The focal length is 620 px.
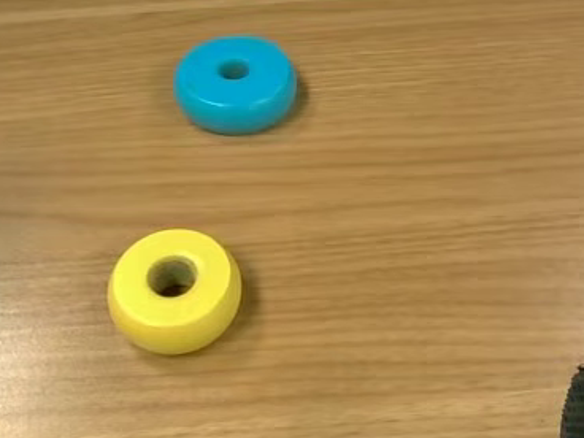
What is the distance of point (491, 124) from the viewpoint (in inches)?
12.28

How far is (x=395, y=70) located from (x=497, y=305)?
0.152 meters

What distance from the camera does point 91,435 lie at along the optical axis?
209mm

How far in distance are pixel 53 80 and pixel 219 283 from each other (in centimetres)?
18.4

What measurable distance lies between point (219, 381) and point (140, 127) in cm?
14.4

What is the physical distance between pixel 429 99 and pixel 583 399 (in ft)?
0.823

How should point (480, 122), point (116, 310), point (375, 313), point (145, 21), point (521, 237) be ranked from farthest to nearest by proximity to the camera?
1. point (145, 21)
2. point (480, 122)
3. point (521, 237)
4. point (375, 313)
5. point (116, 310)

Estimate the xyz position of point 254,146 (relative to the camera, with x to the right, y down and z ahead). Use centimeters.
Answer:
(-1.8, -3.6, 30.0)

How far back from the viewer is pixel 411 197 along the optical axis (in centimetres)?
27.9

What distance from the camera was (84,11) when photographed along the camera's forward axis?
37.7 cm

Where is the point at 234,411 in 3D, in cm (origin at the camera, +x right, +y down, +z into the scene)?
(-2.0, 6.6, 21.5)

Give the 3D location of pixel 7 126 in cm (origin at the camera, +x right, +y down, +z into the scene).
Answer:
(-14.7, -4.8, 30.8)

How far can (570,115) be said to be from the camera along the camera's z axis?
12.49 inches

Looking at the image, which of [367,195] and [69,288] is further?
[367,195]

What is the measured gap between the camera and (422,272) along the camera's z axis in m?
0.253

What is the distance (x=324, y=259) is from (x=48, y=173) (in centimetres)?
13.8

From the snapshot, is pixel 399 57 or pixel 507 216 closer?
pixel 507 216

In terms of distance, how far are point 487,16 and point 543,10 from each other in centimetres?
3.7

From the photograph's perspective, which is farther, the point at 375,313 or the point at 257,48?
the point at 257,48

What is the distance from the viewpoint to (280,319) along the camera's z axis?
239 mm

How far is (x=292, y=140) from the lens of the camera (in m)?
0.302

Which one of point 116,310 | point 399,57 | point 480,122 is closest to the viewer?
point 116,310

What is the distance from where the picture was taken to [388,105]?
321 millimetres
